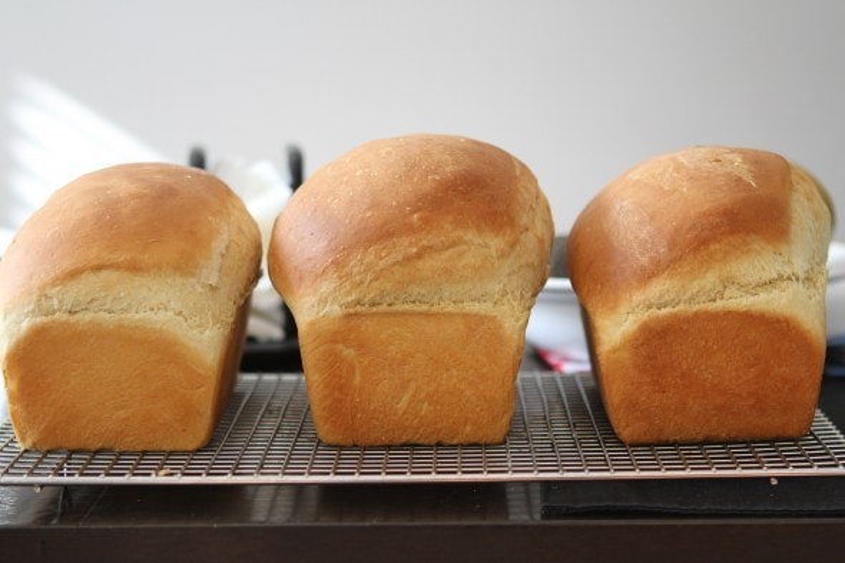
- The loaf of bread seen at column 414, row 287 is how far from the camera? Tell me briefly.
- Estimated at 22.5 inches.
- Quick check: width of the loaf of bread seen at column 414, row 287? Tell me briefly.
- Maybe 4.8 inches.
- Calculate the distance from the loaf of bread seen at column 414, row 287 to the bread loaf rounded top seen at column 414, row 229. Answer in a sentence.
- My estimate is 1.0 inches.
